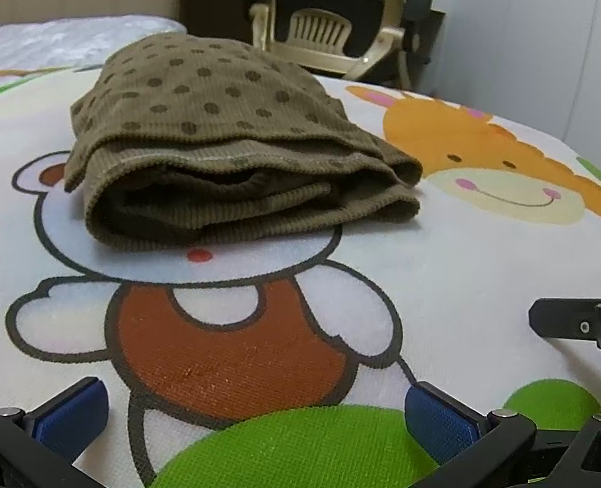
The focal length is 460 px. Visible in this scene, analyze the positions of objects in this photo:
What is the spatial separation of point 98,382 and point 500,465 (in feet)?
0.355

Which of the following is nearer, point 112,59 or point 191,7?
point 112,59

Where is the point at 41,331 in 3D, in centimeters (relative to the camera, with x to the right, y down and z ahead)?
(-10.0, 3.3, 16.0)

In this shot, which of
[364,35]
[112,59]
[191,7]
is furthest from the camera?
[191,7]

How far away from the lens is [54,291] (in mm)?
180

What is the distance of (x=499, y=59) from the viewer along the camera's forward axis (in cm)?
124.1

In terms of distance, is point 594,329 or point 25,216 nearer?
point 594,329

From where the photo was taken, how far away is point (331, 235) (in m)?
0.246

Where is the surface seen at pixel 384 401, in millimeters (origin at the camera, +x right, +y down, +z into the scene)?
(30, 55, 157)

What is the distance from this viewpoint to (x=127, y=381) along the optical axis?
14.8 centimetres

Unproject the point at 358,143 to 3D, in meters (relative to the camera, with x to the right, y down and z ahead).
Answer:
(0.035, -0.060, 0.273)

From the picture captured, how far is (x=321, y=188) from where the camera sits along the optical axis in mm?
246

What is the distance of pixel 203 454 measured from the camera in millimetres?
129

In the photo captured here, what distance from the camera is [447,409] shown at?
0.370 ft

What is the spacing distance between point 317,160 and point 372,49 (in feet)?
3.595

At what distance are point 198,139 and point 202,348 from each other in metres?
0.115

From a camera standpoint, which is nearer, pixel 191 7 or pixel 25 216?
pixel 25 216

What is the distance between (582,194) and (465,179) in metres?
0.134

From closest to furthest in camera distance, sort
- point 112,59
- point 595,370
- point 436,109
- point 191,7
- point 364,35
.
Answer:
point 595,370 → point 112,59 → point 436,109 → point 364,35 → point 191,7

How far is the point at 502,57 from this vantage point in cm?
122.1

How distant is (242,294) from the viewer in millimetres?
196

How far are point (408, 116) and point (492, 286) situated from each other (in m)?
0.276

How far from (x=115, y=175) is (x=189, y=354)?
91mm
